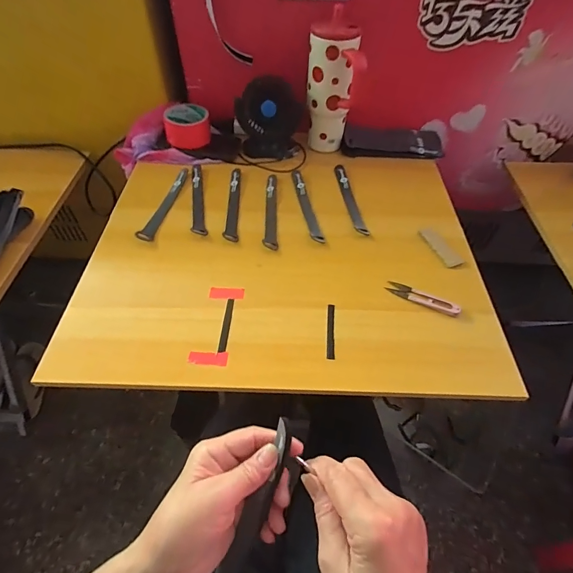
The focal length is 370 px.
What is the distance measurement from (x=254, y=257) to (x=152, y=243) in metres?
0.166

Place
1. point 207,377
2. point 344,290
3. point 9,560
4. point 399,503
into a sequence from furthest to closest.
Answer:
point 9,560
point 344,290
point 207,377
point 399,503

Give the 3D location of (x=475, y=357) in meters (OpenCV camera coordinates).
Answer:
(0.239, 0.090, 0.469)

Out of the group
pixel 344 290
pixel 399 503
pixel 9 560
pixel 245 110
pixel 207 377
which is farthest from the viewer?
pixel 9 560

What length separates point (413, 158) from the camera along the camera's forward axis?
0.773m

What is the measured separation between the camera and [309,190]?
2.243ft

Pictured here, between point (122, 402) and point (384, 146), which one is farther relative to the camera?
point (122, 402)

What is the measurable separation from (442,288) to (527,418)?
25.22 inches

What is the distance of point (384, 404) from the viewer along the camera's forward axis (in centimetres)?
100.1

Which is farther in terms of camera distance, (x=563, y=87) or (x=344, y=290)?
(x=563, y=87)

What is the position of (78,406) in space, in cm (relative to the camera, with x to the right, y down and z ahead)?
(-54.5, 31.5, 97.1)

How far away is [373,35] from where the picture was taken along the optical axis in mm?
673

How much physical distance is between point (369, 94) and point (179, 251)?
1.652 feet

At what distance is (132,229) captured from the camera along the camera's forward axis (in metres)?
0.601

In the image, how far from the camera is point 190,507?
0.849ft

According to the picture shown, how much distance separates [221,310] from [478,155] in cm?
70.9

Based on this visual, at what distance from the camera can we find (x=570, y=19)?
0.637 metres

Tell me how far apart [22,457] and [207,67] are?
100.9cm

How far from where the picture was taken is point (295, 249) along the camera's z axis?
588 mm

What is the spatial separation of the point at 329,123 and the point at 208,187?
0.269m

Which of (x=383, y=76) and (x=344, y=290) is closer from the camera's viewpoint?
(x=344, y=290)

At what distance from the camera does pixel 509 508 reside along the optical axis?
2.823 feet

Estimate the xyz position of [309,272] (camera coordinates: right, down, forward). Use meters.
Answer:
(0.035, -0.022, 0.563)
